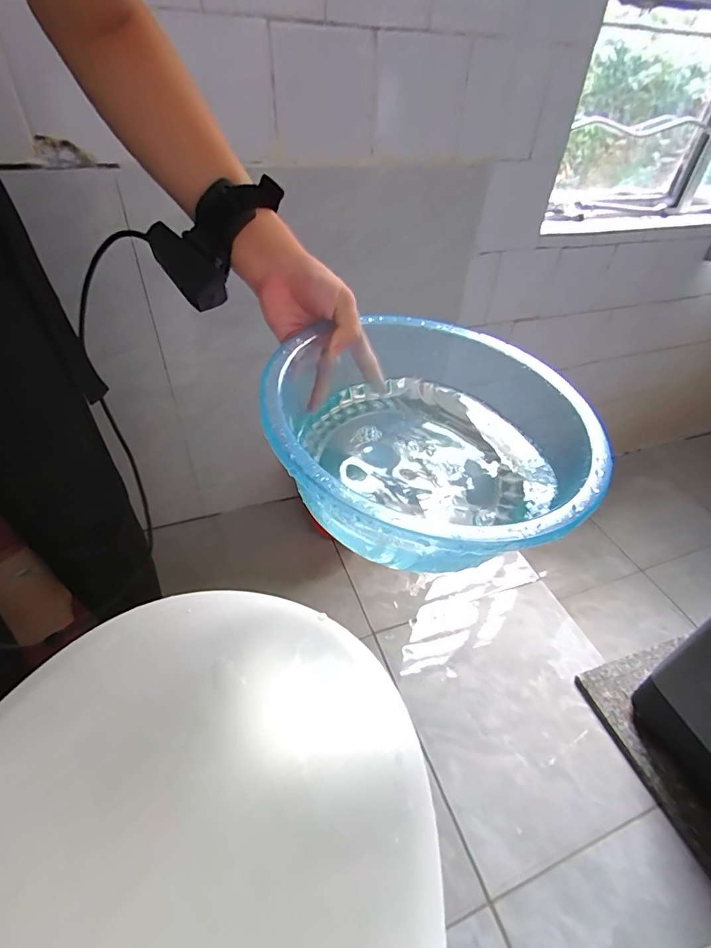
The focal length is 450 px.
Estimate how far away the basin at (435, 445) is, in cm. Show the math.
Endpoints: (265, 439), (609, 441)
Physical span ≈ 25.7 cm
Span in pixels = sqrt((609 - 265)^2 + (441 - 439)^2) = 344 px
Distance = focal length * physical span / span in pixels = 450 * 25.7 / 344 = 33.6 cm
